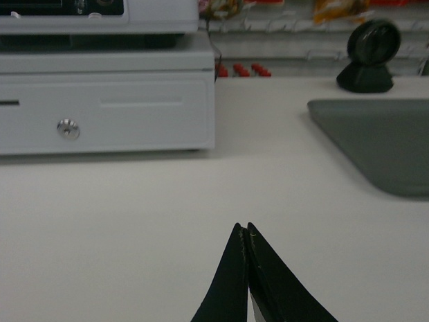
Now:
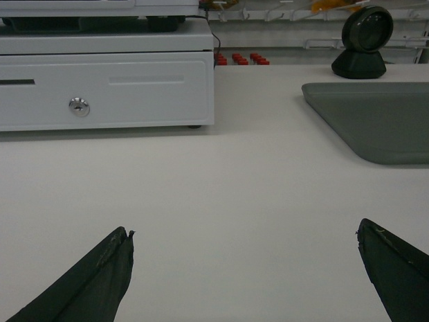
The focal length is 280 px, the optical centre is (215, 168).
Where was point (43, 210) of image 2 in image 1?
[20, 253]
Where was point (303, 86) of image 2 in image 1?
[309, 102]
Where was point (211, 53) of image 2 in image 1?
[212, 71]
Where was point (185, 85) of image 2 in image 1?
[184, 107]
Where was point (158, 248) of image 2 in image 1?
[149, 306]
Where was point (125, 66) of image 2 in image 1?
[118, 87]
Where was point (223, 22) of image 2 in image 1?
[223, 33]
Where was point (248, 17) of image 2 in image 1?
[250, 28]
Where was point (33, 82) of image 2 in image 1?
[18, 104]
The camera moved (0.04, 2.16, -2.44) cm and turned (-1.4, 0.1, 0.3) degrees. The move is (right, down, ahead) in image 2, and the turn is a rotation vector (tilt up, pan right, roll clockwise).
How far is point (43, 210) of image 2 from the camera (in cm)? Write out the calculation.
In image 1: (20, 253)
Lens distortion: small
With the camera's turn undone = (20, 253) rotated by (1.4, -0.1, -0.3) degrees = (21, 247)
Shift in y = 247 - 210 = 37 px
Pixels from centre = 247 - 168 = 79 px
Depth = (focal length · move down - pixels from centre · move ahead) / shift = (280 · 2.16 - 79 · (-2.44)) / 37 = (604.8 - (-192.76)) / 37 = 797.56 / 37 = 21.6 cm
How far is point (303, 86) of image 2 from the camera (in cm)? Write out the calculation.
In image 1: (309, 102)
Lens distortion: small
With the camera's turn undone = (309, 102) rotated by (1.4, -0.1, -0.3) degrees = (309, 94)
Shift in y = 94 - 86 = 8 px, too small to triangulate
Depth ≈ 46.4 cm
